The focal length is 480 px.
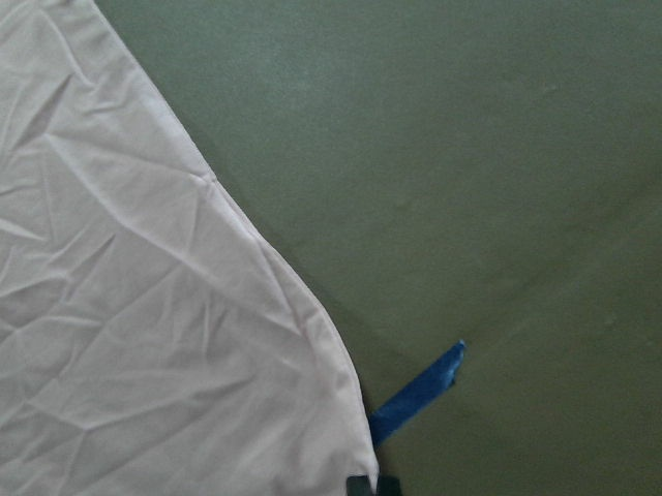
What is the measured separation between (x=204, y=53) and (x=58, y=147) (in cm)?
7.4

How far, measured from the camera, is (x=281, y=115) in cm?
19.7

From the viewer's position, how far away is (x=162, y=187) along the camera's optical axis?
0.20 meters

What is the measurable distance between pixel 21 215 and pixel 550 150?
0.22 meters

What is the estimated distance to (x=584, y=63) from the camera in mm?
188

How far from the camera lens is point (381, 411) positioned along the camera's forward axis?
177mm

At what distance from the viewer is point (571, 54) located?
7.45 inches

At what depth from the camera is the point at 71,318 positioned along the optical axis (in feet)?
0.63

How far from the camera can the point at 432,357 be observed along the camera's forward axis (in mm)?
178

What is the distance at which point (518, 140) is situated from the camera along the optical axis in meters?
0.19

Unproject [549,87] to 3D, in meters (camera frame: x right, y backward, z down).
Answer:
(0.086, -0.188, -0.063)

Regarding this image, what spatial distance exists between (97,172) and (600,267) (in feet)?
0.67

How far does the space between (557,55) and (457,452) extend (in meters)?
0.16

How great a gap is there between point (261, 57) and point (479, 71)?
0.296ft

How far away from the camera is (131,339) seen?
0.622ft

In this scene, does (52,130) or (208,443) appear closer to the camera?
(208,443)

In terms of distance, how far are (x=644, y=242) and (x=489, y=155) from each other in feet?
0.21

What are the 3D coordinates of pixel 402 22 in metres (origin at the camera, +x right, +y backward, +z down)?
(0.029, -0.198, -0.093)

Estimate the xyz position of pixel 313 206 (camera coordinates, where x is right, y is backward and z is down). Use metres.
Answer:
(-0.007, -0.191, -0.016)

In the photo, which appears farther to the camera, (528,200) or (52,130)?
(52,130)

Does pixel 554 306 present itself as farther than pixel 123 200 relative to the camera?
No
